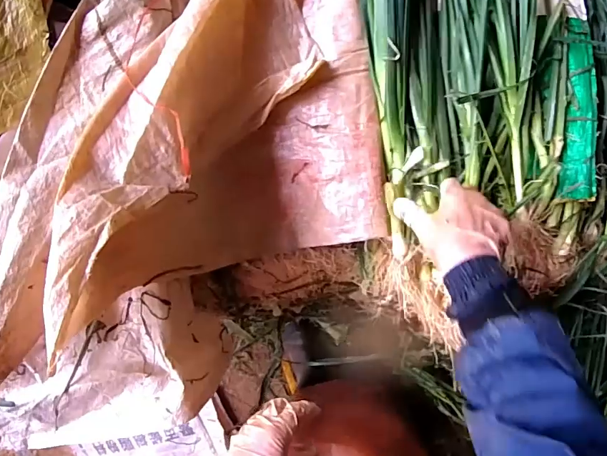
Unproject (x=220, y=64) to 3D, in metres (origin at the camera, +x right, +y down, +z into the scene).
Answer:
(-0.106, -0.191, 0.494)

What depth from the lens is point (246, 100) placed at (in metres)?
0.526

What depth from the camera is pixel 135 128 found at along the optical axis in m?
0.422

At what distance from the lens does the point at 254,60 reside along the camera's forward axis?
522mm

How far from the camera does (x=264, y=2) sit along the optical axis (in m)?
0.509

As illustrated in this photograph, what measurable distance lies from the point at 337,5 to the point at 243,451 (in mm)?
517

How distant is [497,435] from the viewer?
288 mm

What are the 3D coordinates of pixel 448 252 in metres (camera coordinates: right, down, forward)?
(0.129, 0.022, 0.377)

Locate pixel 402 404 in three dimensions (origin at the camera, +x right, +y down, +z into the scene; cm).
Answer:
(20.5, 38.6, 88.9)

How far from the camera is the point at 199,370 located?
0.521 meters

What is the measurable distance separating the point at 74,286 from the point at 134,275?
0.139 metres

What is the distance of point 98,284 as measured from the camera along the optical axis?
1.374 feet

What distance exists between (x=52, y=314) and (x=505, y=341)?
1.233 feet

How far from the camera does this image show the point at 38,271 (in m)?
0.367

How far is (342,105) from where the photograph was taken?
0.524m
